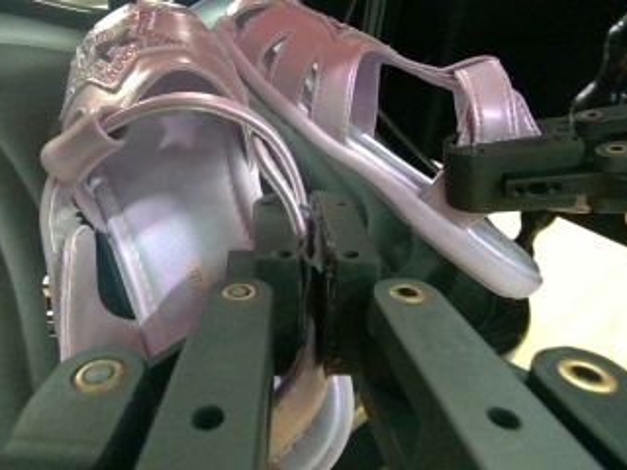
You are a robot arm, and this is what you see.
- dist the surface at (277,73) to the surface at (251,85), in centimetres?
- ~1.2 cm
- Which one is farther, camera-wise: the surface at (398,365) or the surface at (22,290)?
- The surface at (22,290)
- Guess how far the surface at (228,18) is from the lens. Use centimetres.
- ~17.2 cm
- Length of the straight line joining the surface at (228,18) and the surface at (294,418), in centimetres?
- ~15.5 cm
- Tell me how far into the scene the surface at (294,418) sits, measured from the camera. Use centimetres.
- ~9.3 cm
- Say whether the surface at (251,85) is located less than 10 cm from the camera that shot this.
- No
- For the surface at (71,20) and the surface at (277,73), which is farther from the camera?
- The surface at (71,20)
